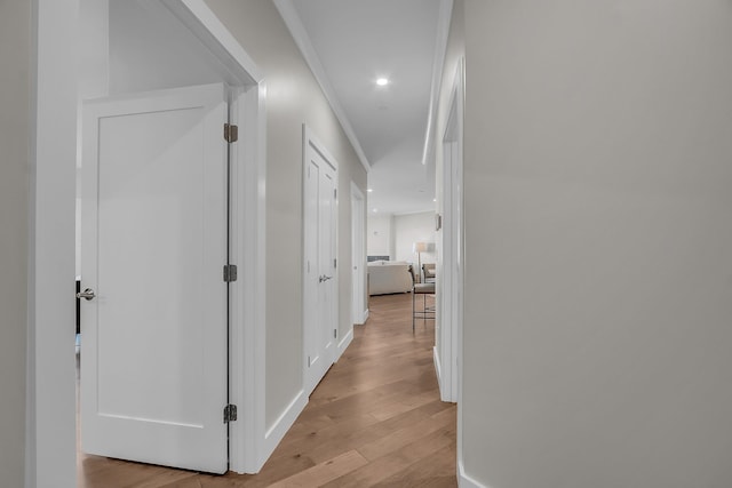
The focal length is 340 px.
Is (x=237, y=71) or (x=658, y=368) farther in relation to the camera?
(x=237, y=71)

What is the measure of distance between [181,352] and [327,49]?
2.24m

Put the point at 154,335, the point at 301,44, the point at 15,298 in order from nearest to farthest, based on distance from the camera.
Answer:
the point at 15,298
the point at 154,335
the point at 301,44

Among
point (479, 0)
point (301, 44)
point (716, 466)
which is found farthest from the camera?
point (301, 44)

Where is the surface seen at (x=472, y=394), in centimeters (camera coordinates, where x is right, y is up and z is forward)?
(46, -65, 147)

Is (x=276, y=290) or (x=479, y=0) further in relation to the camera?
(x=276, y=290)

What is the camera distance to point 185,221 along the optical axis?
5.58 ft

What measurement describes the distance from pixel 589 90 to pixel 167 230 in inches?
75.0

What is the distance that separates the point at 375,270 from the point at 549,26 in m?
7.39

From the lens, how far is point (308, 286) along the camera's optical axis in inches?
102

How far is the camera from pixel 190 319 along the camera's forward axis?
5.58ft

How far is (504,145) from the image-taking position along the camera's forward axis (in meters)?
1.35

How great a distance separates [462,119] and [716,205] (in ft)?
3.12

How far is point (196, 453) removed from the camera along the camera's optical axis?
5.57 ft

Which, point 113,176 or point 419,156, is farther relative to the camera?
point 419,156

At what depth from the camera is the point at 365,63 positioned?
8.77 ft

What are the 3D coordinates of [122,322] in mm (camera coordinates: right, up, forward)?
(-1267, -411, 1767)

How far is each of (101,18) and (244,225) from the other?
131 cm

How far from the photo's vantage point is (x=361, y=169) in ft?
17.2

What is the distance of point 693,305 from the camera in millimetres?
952

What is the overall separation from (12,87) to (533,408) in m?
1.76

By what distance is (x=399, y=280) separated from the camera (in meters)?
8.84

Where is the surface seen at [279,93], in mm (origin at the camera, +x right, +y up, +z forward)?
(-514, 899, 2018)
